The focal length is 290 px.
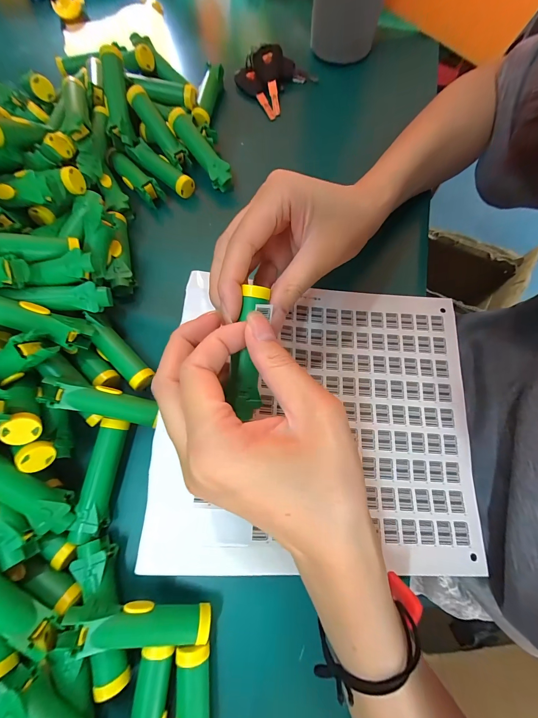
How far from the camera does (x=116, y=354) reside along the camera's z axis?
224 mm

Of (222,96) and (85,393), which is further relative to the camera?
(222,96)

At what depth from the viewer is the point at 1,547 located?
6.59 inches

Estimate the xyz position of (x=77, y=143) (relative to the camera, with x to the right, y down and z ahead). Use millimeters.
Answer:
(-174, -196, 259)

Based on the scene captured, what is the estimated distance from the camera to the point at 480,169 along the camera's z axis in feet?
0.922

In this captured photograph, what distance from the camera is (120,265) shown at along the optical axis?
250 millimetres

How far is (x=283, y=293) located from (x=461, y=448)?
0.599ft

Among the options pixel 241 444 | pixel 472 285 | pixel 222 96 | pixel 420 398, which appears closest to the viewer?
pixel 241 444

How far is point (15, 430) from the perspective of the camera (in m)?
0.170

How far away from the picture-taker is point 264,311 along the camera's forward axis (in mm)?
163

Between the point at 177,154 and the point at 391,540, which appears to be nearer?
the point at 391,540

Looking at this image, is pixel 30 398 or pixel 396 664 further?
pixel 30 398

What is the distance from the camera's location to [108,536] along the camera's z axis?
0.656ft

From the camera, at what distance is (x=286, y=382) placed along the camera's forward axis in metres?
0.135

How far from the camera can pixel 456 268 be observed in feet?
2.642

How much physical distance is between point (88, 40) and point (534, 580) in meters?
0.763

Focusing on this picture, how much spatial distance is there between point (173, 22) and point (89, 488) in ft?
2.026

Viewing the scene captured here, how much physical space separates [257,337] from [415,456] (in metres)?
0.159

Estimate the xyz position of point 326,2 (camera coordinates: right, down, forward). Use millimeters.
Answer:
(51, -313, 251)

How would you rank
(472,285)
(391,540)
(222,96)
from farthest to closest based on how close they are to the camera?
(472,285) > (222,96) > (391,540)

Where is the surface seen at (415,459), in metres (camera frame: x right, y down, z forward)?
(0.110, 0.076, 0.215)

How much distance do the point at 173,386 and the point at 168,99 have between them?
1.069 ft
